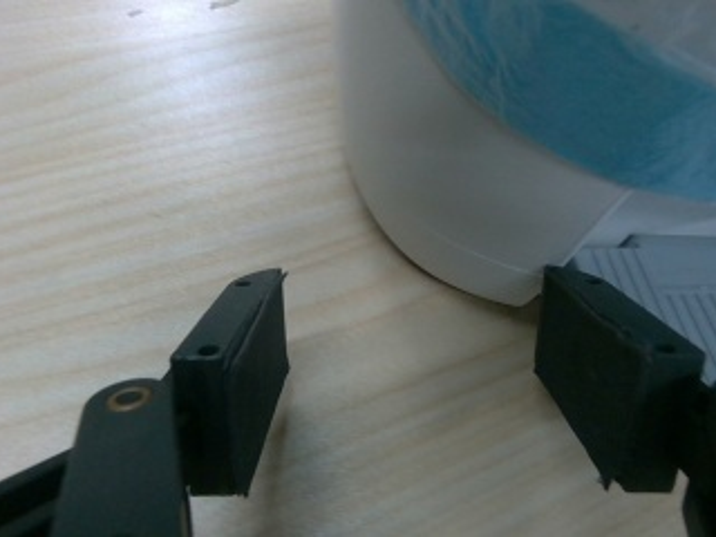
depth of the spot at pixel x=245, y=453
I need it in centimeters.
7.3 centimeters.

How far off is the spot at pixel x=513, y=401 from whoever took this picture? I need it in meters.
0.117 meters.

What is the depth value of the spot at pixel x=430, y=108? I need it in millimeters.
91 millimeters.

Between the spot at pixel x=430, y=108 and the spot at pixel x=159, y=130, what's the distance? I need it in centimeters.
9.8 centimeters.

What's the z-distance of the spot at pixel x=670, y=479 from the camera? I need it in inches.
2.8 inches.

